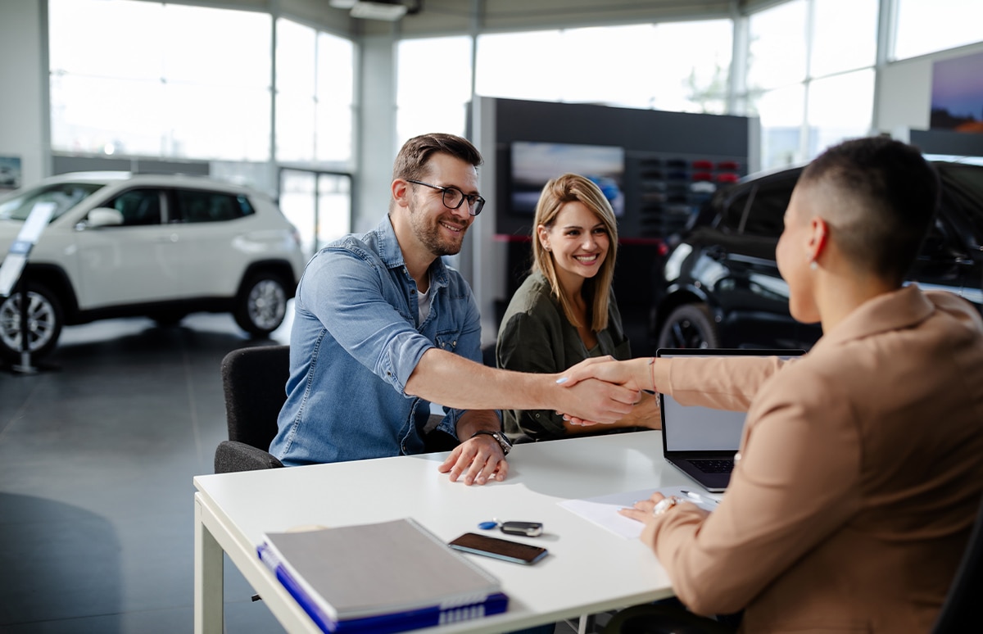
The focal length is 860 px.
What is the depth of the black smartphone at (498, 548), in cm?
135.0
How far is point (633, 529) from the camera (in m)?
1.632
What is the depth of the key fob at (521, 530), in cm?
145.4
